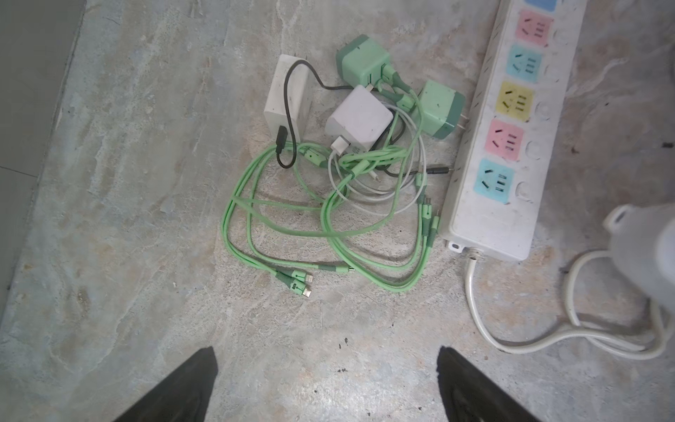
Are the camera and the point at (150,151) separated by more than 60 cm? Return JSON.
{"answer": false}
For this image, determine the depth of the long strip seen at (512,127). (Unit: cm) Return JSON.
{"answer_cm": 24}
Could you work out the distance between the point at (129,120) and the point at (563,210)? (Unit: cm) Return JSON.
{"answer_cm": 50}
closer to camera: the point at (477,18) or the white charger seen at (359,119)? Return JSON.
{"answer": "white charger seen at (359,119)"}
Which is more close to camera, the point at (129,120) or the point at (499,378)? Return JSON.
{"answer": "point at (499,378)"}
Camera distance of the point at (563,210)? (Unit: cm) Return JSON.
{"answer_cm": 26}
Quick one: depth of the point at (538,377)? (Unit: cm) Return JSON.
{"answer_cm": 24}
